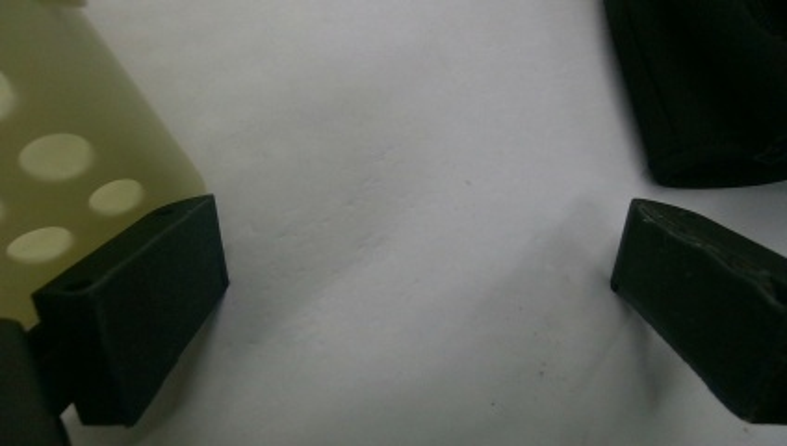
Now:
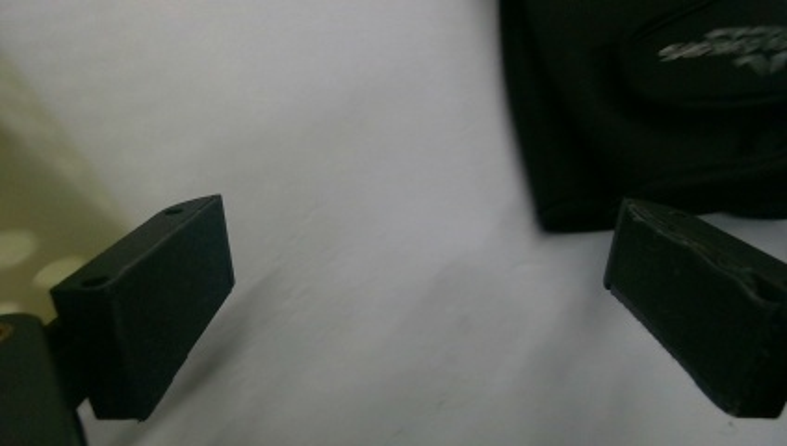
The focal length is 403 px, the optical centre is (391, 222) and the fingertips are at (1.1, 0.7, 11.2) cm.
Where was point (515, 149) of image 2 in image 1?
[617, 92]
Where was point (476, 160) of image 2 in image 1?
[572, 103]
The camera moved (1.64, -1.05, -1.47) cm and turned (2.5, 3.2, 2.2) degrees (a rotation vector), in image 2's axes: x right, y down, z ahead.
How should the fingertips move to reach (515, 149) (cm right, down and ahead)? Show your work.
Same point in image 1: (617, 92)
Lens distortion: small
With the camera's turn undone = (617, 92) rotated by (-2.5, -3.2, -2.2) degrees = (581, 107)
Shift in x = 581 − 515 = 66 px
Pixels from centre = 581 − 391 = 190 px
Depth = (focal length × move right − pixels from centre × move ahead) / shift = (403 × 1.64 − 190 × (-1.47)) / 66 = (660.92 − (-279.3)) / 66 = 940.22 / 66 = 14.2 cm
Right of the camera = (x − centre x) × depth / focal length = (515 − 391) × 14.2 / 403 = 4.4 cm
Down from the camera = (y − centre y) × depth / focal length = (149 − 222) × 14.2 / 403 = -2.6 cm
Offset = (right, down, depth) − fingertips = (4.4, -2.6, 14.2) − (1.1, 0.7, 11.2) = (3.3, -3.3, 3.0) cm
Is that point where the fingertips would close? no
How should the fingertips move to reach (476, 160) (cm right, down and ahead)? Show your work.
Same point in image 1: (572, 103)
Lens distortion: small
With the camera's turn undone = (572, 103) rotated by (-2.5, -3.2, -2.2) degrees = (539, 118)
Shift in x = 539 − 476 = 63 px
Pixels from centre = 539 − 391 = 148 px
Depth = (focal length × move right − pixels from centre × move ahead) / shift = (403 × 1.64 − 148 × (-1.47)) / 63 = (660.92 − (-217.56)) / 63 = 878.48 / 63 = 13.9 cm
Right of the camera = (x − centre x) × depth / focal length = (476 − 391) × 13.9 / 403 = 2.9 cm
Down from the camera = (y − centre y) × depth / focal length = (160 − 222) × 13.9 / 403 = -2.1 cm
Offset = (right, down, depth) − fingertips = (2.9, -2.1, 13.9) − (1.1, 0.7, 11.2) = (1.8, -2.8, 2.7) cm
Is that point where the fingertips would close? no
